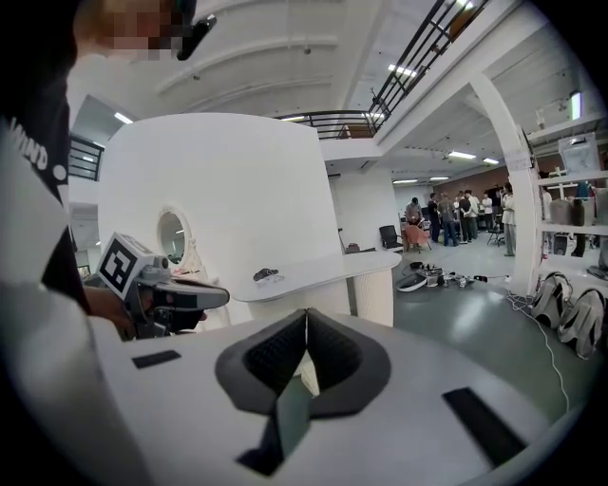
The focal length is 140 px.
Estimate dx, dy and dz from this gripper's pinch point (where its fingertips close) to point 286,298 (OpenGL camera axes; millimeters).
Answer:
(-125, -372, -877)

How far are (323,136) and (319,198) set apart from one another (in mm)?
3260

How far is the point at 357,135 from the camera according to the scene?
3514 mm

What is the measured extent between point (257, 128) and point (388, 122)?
309.1cm

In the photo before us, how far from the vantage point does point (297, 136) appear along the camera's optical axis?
4.702 ft

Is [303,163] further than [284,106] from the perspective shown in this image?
No

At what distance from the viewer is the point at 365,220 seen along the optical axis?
5065mm

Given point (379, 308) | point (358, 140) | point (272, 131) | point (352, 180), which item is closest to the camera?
point (379, 308)

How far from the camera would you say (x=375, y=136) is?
3184mm

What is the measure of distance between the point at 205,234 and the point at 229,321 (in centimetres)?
113.0

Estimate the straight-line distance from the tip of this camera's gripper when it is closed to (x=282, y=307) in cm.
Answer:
97.4

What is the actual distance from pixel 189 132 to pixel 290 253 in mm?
2202

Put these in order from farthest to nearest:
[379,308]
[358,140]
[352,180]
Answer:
[352,180] > [358,140] > [379,308]

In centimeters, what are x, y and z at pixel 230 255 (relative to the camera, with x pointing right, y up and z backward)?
(-85.6, -18.7, -153.8)

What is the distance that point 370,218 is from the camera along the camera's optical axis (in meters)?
5.06

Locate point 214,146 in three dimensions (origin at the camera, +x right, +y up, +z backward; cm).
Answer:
(-112.2, 115.5, -142.1)

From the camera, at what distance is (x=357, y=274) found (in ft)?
3.18

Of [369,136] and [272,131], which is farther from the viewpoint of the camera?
[369,136]

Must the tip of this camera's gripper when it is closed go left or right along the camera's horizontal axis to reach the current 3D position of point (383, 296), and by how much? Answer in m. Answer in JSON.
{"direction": "right", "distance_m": 0.640}

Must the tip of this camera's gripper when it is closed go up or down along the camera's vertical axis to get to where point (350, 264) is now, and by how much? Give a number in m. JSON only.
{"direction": "down", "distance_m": 0.156}

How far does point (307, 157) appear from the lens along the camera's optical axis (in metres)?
1.45

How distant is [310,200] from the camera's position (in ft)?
4.87

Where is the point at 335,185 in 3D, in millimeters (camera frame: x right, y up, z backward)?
(1119, 1948, -4917)

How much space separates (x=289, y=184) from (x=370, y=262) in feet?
3.65

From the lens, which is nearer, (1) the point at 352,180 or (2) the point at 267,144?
(2) the point at 267,144

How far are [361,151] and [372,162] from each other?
2.783ft

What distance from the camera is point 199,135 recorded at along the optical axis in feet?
4.60
